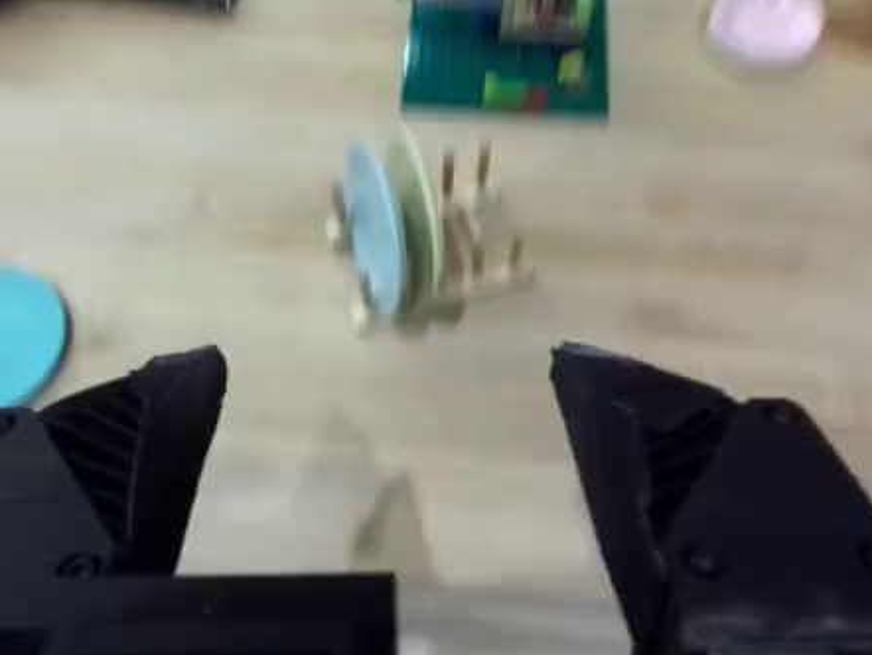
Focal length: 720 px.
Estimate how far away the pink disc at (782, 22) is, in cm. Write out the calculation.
Physical size ≈ 8.4 cm
Endpoints: (709, 22), (823, 22)
Apparent size = 823 - 709 = 114 px
Distance from the camera = focal length · physical size / apparent size = 720 · 8.4 / 114 = 53.1 cm
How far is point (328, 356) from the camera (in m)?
0.490
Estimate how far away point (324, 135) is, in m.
0.560
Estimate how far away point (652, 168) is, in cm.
53.5
